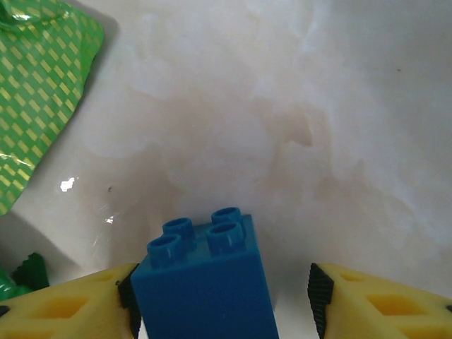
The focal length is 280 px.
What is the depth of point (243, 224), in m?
0.084
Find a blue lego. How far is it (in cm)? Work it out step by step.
Pixel: (200, 284)
Endpoints: (136, 299), (263, 270)
Apparent size = √((263 − 136)² + (299 − 270)²) = 130 px
True size ≈ 3.1 cm
Distance from the camera = focal length × true size / apparent size = 280 × 3.1 / 130 = 6.7 cm
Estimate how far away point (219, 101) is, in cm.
9.1
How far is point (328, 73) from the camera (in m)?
0.089
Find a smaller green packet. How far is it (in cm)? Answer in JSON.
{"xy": [51, 42], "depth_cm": 8.3}
